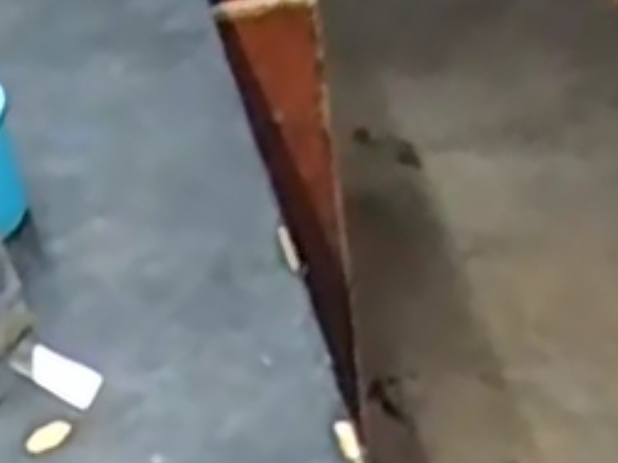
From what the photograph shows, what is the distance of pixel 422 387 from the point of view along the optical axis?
6.384 ft

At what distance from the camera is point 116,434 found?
2.283 ft

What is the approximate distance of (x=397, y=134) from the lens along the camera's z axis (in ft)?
7.743

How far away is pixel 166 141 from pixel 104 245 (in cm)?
10.3

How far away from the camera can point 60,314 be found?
772mm

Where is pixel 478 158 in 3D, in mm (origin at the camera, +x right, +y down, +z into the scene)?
(270, -115, 2358)

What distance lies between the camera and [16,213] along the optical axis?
852 millimetres

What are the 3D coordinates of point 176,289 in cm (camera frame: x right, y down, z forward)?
(-7.1, 3.1, 78.2)

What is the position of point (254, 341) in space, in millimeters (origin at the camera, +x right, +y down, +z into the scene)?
(-28, 56, 743)

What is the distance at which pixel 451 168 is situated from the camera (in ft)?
7.824

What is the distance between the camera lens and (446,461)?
1.812 metres

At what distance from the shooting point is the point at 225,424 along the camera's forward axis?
0.692m

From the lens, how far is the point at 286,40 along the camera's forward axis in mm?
1433
